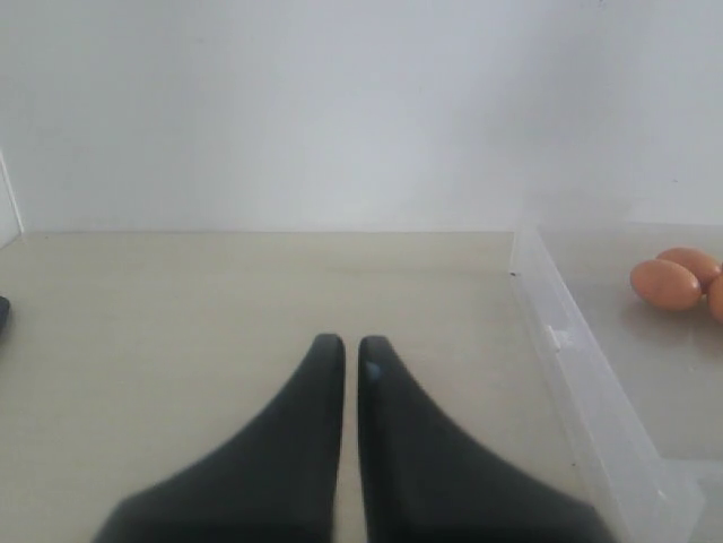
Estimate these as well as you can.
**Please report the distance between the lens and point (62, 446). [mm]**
approximately 280 mm

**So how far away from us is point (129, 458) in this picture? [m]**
approximately 0.271 m

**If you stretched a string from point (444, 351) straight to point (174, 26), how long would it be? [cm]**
approximately 31.4 cm

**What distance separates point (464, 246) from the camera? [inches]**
approximately 18.7 in

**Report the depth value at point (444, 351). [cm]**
approximately 34.1 cm

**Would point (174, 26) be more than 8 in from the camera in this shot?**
yep

